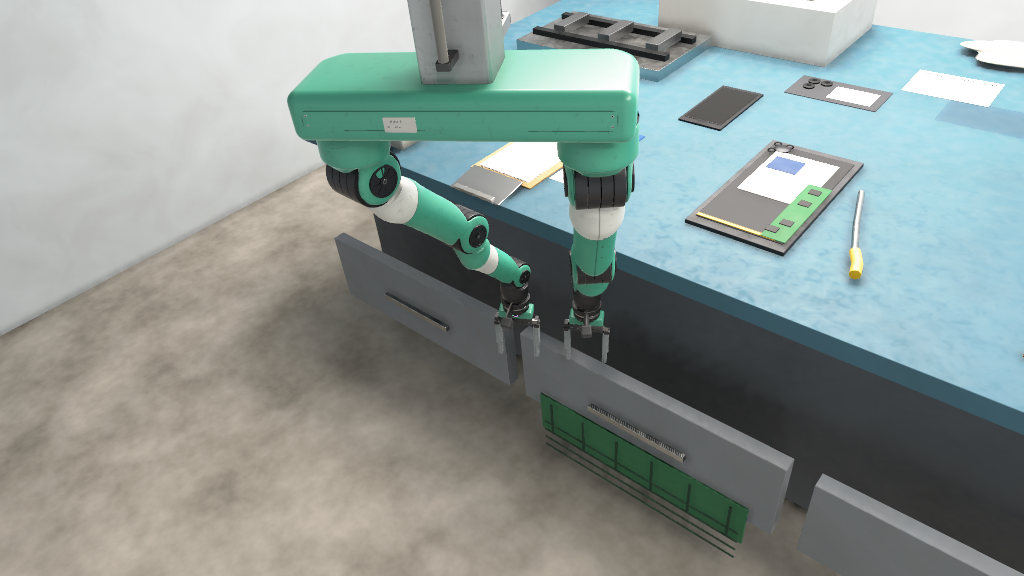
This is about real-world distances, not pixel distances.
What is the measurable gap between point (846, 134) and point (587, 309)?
3.175 feet

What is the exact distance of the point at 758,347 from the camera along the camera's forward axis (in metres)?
1.712

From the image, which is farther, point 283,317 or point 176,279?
point 176,279

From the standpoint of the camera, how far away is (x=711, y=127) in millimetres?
2113

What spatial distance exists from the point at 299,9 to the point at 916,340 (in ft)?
9.730

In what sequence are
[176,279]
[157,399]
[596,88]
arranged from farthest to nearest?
[176,279], [157,399], [596,88]

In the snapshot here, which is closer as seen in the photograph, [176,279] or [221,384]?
[221,384]

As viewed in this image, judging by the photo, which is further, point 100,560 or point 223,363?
point 223,363

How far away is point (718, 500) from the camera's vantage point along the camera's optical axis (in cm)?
171.8

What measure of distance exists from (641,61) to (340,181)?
1570 millimetres

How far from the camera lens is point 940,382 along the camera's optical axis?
130.4cm

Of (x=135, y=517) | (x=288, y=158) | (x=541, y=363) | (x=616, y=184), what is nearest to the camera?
(x=616, y=184)

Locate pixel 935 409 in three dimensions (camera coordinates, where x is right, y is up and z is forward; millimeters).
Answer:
(872, -250, 1481)

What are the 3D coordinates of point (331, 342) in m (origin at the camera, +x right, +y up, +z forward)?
(-0.666, -0.201, 2.653)

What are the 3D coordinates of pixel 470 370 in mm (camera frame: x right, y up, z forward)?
(-143, -284, 2479)

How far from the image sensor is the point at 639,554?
1894 millimetres

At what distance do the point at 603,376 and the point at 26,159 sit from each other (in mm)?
2349

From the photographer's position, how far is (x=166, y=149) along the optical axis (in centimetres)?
308.6

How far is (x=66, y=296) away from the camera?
2988mm

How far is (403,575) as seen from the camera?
1.903 meters

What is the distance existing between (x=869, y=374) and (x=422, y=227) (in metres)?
1.001

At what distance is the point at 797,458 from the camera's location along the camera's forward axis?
1.822 m

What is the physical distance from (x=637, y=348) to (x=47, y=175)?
234.8 centimetres
